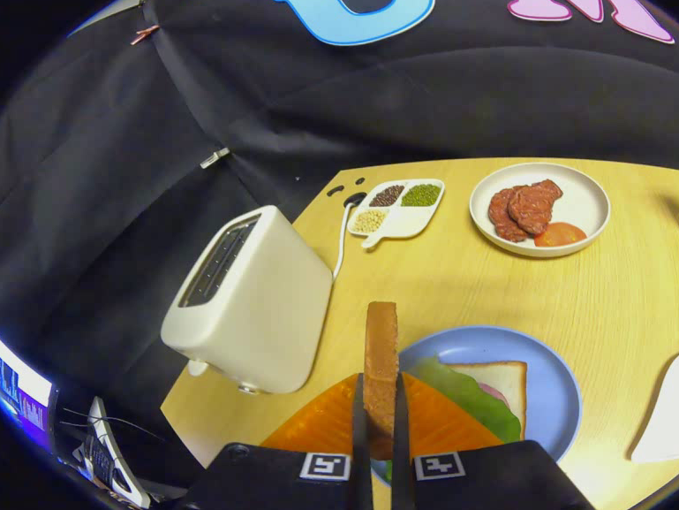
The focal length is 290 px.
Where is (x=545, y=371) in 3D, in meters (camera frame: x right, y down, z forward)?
(0.173, 0.116, 0.184)

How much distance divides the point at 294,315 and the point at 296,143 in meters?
0.660

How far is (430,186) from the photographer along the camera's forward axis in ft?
1.601

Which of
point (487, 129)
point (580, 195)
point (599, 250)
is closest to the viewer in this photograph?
point (599, 250)

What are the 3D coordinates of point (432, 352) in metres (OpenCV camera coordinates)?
(0.088, 0.109, 0.258)

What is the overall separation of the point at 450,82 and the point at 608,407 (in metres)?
0.617

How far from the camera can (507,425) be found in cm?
15.3

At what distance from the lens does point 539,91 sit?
34.3cm

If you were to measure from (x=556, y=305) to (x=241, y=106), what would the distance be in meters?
0.935

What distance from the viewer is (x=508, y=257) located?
1.041 ft

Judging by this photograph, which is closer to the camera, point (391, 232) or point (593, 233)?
point (593, 233)

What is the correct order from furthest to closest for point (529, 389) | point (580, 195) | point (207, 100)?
1. point (207, 100)
2. point (580, 195)
3. point (529, 389)

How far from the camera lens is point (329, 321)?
39.0 cm

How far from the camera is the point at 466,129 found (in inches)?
19.80

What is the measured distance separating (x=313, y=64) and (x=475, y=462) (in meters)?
0.751

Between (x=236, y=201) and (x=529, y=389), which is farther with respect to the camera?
(x=236, y=201)

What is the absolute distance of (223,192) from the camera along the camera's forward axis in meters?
0.894

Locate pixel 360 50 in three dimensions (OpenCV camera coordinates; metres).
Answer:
(0.019, -0.484, 0.454)

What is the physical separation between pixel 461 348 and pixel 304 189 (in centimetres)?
83.4

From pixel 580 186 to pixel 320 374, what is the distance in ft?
1.589

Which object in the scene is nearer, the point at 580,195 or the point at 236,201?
the point at 580,195

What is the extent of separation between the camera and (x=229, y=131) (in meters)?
0.812

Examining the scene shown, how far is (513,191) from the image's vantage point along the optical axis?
35.6 cm
